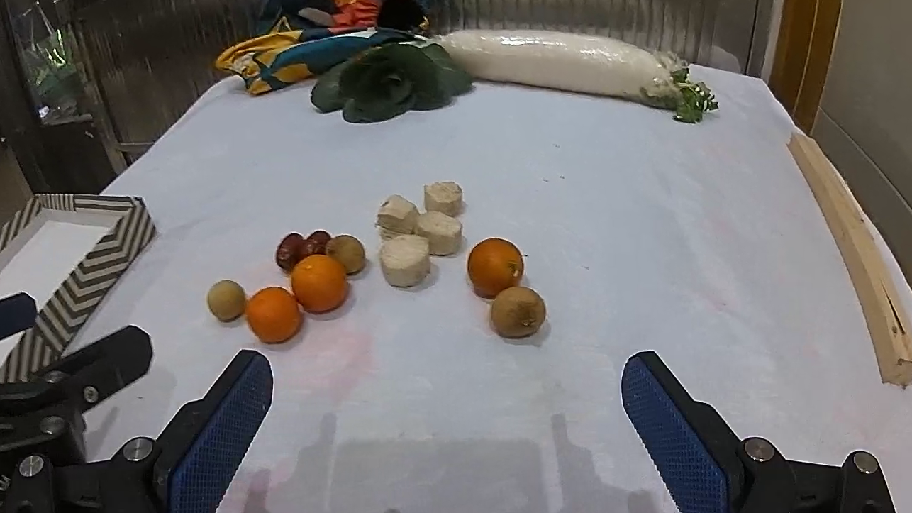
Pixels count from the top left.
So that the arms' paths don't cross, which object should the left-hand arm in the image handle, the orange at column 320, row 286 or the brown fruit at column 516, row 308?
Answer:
The orange
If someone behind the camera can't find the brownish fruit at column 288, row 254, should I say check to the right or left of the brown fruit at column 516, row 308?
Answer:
Left
